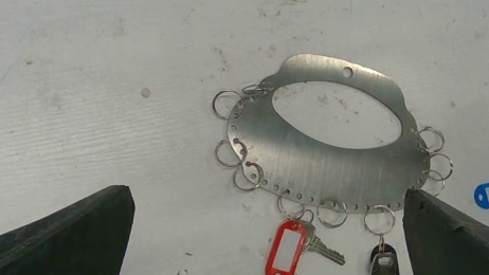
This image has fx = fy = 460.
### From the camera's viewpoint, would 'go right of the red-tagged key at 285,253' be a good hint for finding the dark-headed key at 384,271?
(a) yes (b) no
(a)

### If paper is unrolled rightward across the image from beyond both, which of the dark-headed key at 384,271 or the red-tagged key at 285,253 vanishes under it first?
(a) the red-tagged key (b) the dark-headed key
(a)

